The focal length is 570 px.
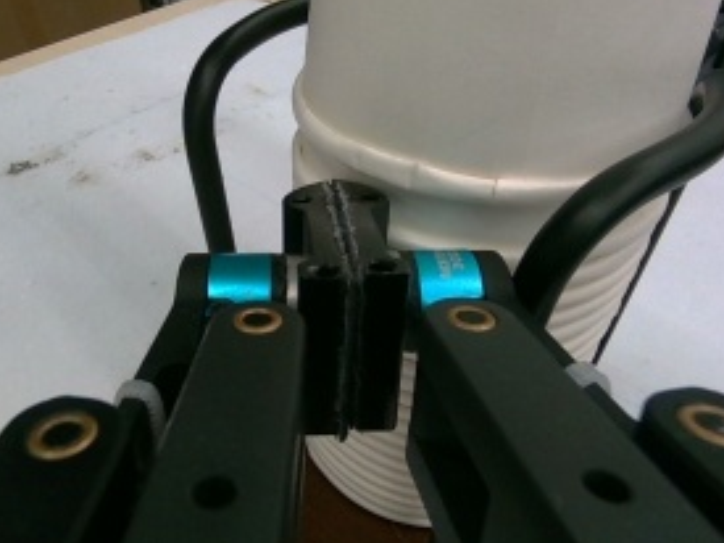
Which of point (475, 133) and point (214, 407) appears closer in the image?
point (214, 407)

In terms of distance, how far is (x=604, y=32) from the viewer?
0.083 m

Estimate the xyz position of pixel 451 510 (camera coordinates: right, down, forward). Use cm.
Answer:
(1.1, 3.0, 7.5)

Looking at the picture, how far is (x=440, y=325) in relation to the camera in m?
0.074

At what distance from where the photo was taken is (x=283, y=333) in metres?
0.071

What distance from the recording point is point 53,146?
1.069 feet

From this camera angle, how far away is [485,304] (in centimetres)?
8.0

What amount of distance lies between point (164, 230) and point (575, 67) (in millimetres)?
222

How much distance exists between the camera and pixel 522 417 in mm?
60

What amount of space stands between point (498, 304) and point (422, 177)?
0.074 ft

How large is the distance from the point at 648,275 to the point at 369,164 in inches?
7.79

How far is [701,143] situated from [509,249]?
30 mm

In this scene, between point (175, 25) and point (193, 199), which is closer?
point (193, 199)

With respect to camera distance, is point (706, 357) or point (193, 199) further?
point (193, 199)

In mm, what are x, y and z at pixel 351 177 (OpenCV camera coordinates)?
(-2, -17, 102)

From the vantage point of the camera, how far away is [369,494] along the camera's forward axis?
0.503 ft

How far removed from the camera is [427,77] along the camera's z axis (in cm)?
9.1

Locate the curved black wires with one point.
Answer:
[204, 109]
